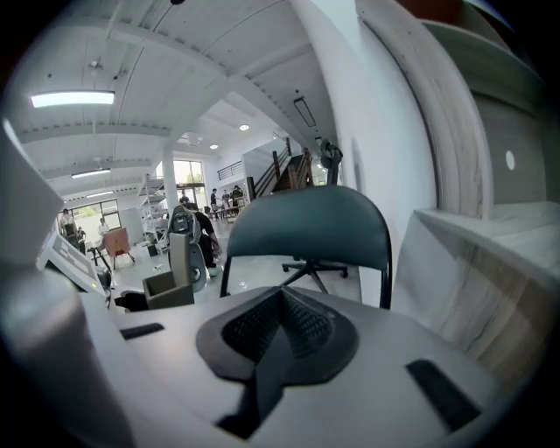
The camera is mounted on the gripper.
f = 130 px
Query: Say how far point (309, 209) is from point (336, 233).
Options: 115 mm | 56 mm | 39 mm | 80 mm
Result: 80 mm
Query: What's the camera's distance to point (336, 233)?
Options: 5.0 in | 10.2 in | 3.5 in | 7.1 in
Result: 10.2 in
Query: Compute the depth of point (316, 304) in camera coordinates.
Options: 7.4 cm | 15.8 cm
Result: 7.4 cm
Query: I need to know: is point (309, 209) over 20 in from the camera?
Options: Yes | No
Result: No
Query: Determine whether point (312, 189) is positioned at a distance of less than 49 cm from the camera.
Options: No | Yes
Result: Yes
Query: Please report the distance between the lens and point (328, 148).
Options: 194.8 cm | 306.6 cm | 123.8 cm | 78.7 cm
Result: 78.7 cm
